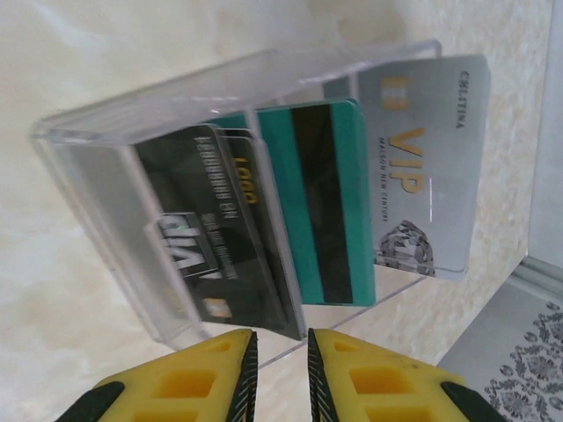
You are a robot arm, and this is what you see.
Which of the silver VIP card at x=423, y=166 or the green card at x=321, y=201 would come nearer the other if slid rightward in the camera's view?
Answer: the green card
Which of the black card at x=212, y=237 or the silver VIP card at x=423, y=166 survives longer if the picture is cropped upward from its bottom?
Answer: the silver VIP card
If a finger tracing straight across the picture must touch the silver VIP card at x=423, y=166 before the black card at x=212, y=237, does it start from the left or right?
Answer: right
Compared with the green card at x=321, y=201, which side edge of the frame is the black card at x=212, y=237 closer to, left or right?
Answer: left
